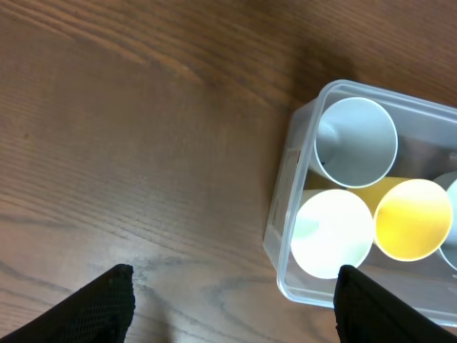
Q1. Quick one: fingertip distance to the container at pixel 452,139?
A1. 13.7 inches

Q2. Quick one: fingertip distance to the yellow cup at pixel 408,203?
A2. 9.9 inches

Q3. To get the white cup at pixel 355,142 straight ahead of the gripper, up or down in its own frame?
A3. down

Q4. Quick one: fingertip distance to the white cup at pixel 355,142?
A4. 10.4 inches

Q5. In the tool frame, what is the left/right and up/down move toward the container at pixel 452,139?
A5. 9.5 inches to the right; 1.7 inches down

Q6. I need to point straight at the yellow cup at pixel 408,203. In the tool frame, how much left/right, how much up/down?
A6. 6.5 inches to the right; 3.2 inches down

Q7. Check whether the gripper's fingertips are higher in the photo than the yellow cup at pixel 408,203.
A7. no

